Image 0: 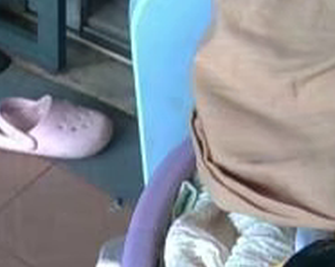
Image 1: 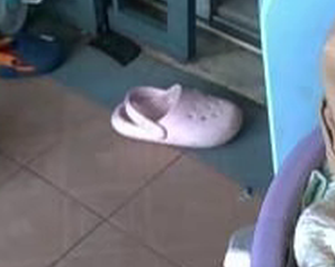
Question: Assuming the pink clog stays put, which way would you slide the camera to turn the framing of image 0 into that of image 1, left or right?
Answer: left

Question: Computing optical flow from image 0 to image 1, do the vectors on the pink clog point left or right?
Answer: right

